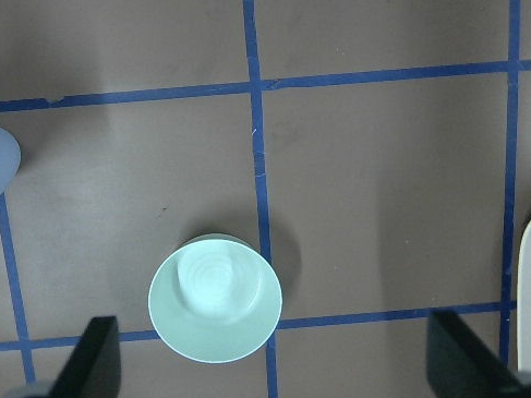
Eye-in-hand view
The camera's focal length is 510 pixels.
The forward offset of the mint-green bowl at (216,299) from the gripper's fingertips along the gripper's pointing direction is 322mm.
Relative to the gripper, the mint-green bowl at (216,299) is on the left.
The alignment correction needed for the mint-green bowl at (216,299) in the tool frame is 29mm to the left and 132mm down.
